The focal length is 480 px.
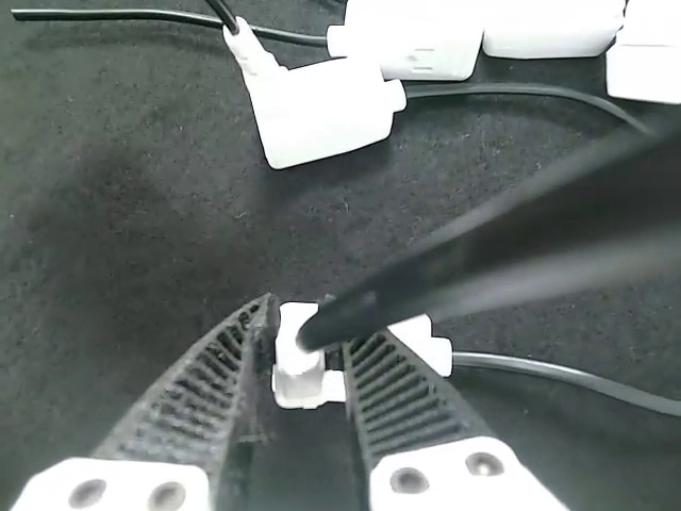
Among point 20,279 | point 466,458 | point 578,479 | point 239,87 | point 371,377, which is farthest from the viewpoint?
point 239,87

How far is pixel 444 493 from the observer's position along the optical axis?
7.2cm

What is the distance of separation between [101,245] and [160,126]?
0.05 m

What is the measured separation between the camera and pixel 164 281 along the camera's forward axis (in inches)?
6.91

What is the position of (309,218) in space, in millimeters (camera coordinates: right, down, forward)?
(-10, -11, 181)

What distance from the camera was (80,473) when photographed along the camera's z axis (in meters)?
0.07

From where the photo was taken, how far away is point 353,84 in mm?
175

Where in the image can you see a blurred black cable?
[512,246]

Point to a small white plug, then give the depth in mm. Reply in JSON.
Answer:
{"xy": [294, 382], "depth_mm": 117}

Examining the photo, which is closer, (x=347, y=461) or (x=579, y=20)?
(x=347, y=461)

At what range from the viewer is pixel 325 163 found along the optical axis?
0.19m

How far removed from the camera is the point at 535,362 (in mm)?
164

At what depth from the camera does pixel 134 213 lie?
0.18 m

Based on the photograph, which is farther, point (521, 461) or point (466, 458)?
point (521, 461)

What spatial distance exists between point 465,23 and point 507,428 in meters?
0.14

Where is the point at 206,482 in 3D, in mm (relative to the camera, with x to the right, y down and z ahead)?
(-19, 36, 74)

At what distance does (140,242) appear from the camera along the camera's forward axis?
0.591 feet

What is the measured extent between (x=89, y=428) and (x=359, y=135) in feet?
0.45
